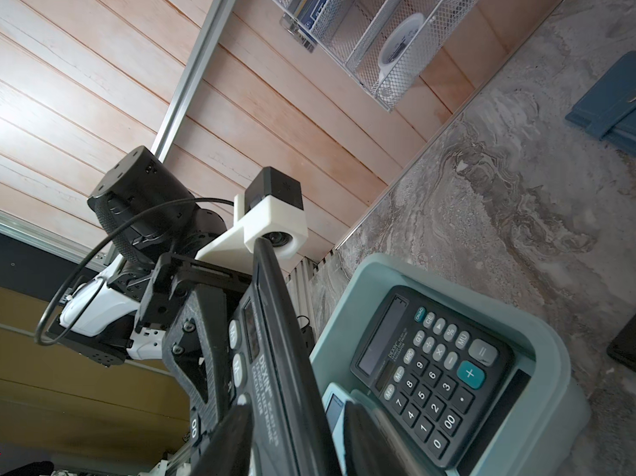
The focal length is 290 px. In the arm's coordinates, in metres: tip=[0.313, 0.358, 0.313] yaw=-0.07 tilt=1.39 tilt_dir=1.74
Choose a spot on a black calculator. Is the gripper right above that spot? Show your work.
Black calculator: pixel (432, 362)
Spot straight below the gripper: (301, 418)
Gap right in the picture ≈ -0.053 m (measured in the arm's xy plane; from this camera angle, the point appears right of the landing spot)
Gap up in the picture ≈ 0.104 m
Picture right, in the arm's axes = (cos(yaw), sin(yaw)) = (cos(-0.07), sin(-0.07)) = (0.998, -0.070)
Picture up, in the arm's axes = (-sin(yaw), cos(yaw)) = (0.070, 0.998)
Move = gap right · picture right + gap up · picture up = -0.053 · (0.998, -0.070) + 0.104 · (0.070, 0.998) = (-0.046, 0.108) m
Goal = tip + move = (0.313, 0.358) + (-0.046, 0.108) = (0.267, 0.466) m
Distance to move = √((-0.046)² + 0.108²) = 0.117 m
Lined up (within 0.02 m)? 0.117 ≥ 0.02, so no
